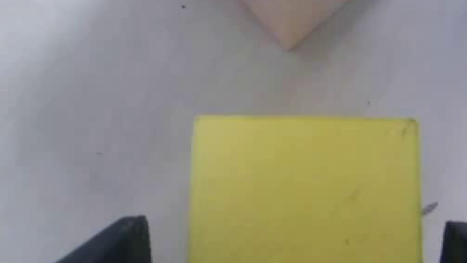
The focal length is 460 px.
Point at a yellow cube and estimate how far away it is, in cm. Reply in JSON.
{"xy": [306, 256], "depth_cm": 11.1}
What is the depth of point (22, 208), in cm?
17.8
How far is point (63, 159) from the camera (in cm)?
18.1
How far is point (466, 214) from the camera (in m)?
0.175
